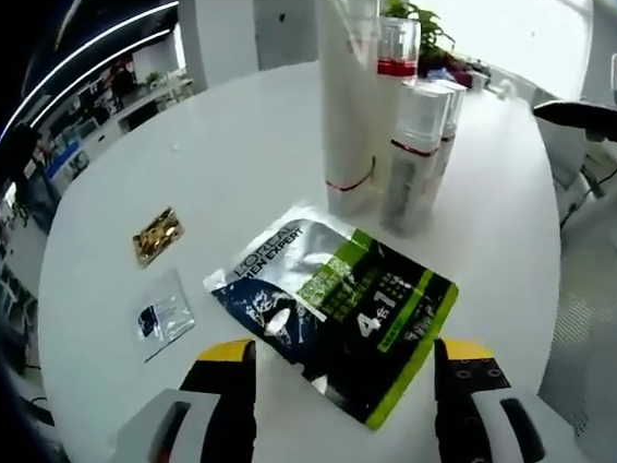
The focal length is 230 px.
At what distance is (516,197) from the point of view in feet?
0.682

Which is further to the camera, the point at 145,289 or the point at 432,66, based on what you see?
the point at 432,66

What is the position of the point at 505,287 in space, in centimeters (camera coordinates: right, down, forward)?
(16.4, 4.6, 13.7)

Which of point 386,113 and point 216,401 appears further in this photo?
point 386,113

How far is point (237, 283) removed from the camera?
167 mm

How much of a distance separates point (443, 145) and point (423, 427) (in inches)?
7.57

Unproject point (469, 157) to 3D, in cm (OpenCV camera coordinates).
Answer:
(23.3, -11.4, 26.8)

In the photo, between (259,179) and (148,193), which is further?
(148,193)

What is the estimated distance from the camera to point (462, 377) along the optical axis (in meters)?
0.058

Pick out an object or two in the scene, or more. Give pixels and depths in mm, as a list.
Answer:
- flat foil pouch (331, 307): 147 mm
- tall tube (348, 96): 125 mm
- round white table (239, 150): 316 mm

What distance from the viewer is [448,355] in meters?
0.072

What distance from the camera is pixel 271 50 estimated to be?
2.430 meters

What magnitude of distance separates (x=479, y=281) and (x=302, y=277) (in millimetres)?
143

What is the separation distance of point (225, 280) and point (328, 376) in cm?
10.4

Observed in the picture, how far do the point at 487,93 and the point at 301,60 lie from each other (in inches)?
97.44

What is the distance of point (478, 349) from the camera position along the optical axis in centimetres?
7.0

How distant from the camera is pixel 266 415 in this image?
0.106 m

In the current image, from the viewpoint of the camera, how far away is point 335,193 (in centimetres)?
18.8
